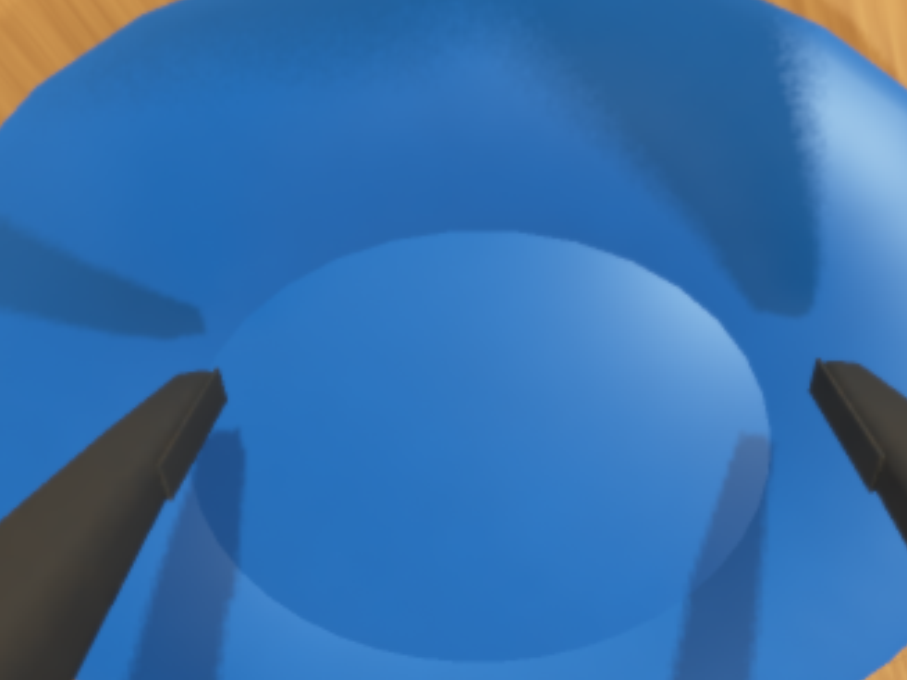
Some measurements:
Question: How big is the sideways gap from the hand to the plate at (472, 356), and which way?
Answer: 0.8 centimeters to the left

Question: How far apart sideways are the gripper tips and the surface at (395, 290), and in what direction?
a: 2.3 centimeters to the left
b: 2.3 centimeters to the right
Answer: a

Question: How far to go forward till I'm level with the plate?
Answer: 1.5 centimeters

